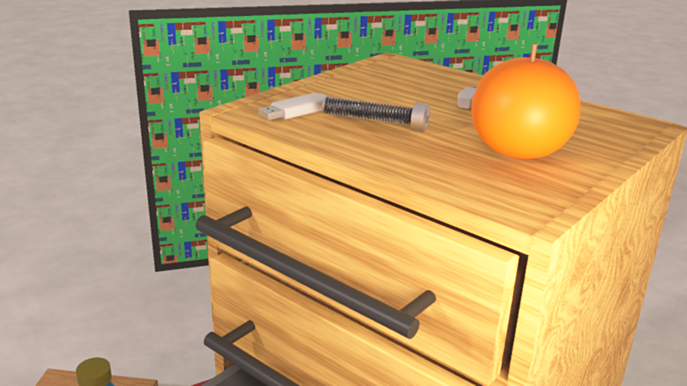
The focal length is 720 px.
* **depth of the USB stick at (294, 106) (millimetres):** 484
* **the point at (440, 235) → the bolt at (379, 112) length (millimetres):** 124
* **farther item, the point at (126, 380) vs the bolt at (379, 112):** point at (126, 380)
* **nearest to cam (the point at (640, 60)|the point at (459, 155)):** point at (459, 155)
